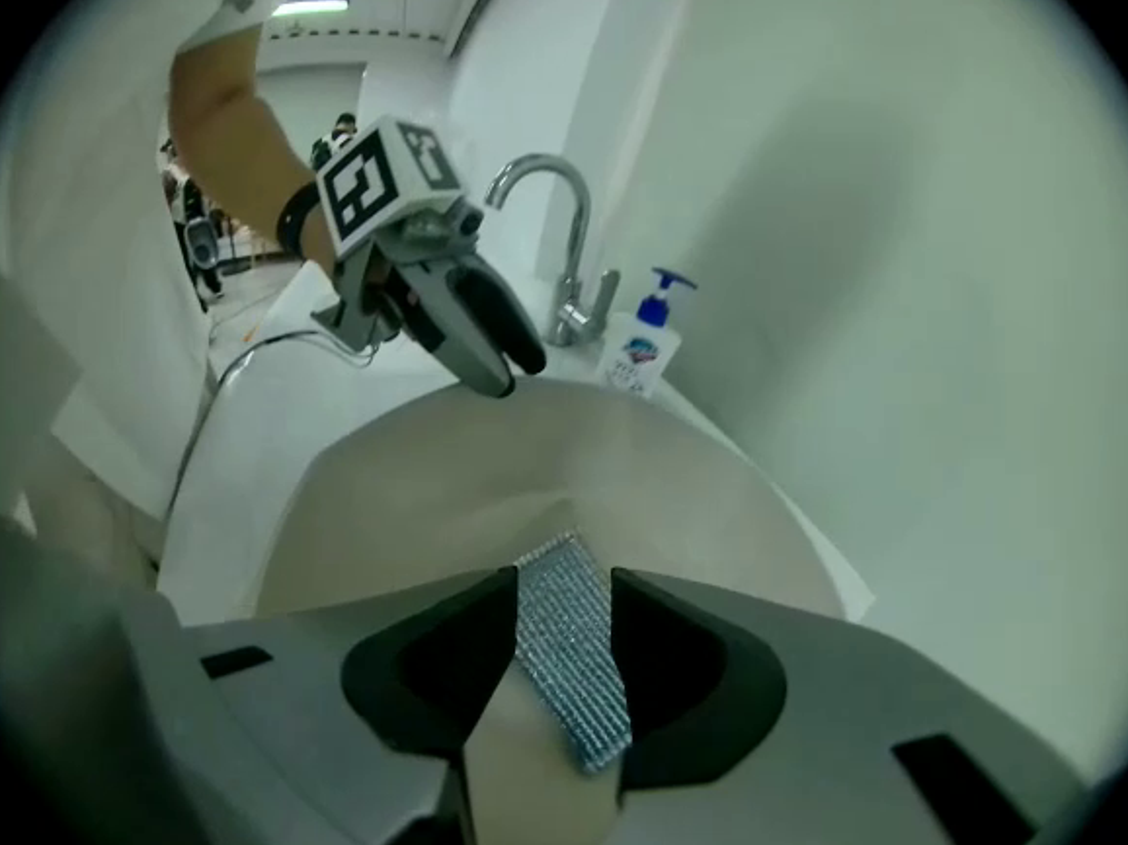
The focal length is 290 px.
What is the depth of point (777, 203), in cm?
29.5
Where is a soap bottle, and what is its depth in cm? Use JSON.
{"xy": [639, 346], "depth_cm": 29.5}
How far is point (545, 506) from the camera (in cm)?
23.4
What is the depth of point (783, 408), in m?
0.34
